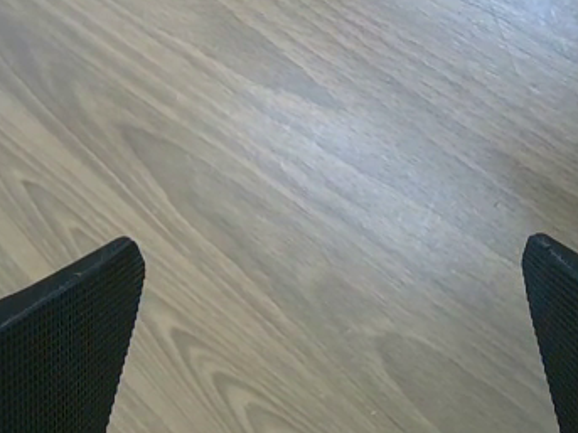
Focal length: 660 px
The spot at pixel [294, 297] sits 27.5 centimetres from the camera.
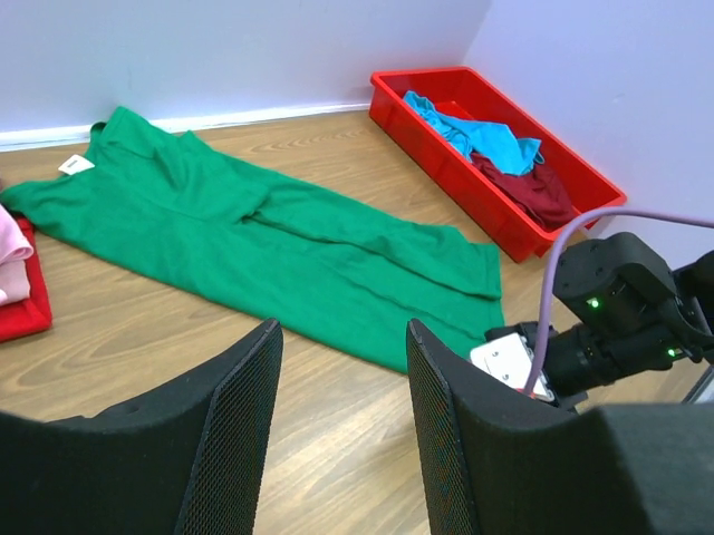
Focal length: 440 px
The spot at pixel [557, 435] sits 4.1 centimetres from the camera.
